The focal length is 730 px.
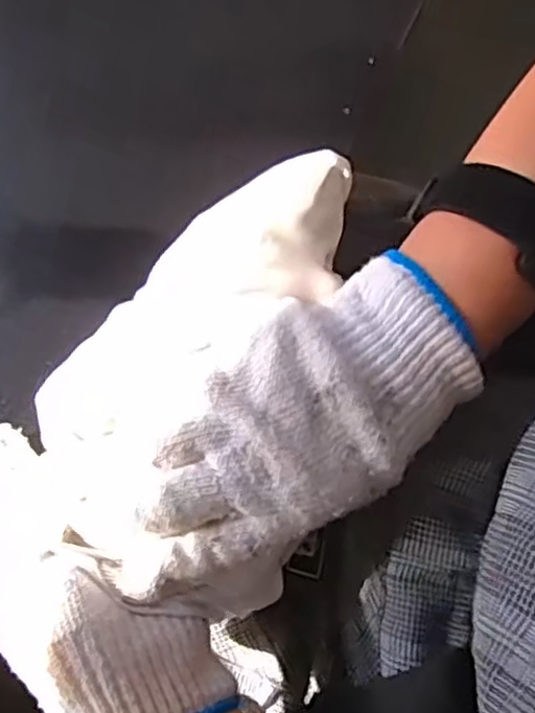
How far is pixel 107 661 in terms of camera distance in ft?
0.798

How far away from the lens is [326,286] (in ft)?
1.006

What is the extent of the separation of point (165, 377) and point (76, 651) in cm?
10.3

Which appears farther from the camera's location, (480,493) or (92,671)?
(480,493)

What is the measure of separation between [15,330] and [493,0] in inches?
47.26

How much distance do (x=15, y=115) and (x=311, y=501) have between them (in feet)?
0.708

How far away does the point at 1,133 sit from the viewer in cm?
32.3

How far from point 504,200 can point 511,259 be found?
0.85 inches

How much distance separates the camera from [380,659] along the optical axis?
289mm

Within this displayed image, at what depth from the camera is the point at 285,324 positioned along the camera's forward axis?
0.269 m

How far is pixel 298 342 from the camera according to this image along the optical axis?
267 mm

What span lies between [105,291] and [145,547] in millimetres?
110

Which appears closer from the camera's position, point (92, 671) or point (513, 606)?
point (513, 606)

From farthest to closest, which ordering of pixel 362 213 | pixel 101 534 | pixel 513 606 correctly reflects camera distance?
pixel 362 213 → pixel 101 534 → pixel 513 606

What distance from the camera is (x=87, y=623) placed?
0.246 meters

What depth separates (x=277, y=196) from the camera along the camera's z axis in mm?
319

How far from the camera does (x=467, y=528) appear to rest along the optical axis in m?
0.293

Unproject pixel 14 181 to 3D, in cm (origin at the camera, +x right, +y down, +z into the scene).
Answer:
(-11.3, -7.7, 31.7)

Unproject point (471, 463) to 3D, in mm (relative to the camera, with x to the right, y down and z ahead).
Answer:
(80, 44, 301)

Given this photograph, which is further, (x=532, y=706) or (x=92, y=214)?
(x=92, y=214)

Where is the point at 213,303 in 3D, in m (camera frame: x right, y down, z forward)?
(-0.023, -0.020, 0.292)

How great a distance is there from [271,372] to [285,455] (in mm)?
30

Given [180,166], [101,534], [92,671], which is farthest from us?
[180,166]
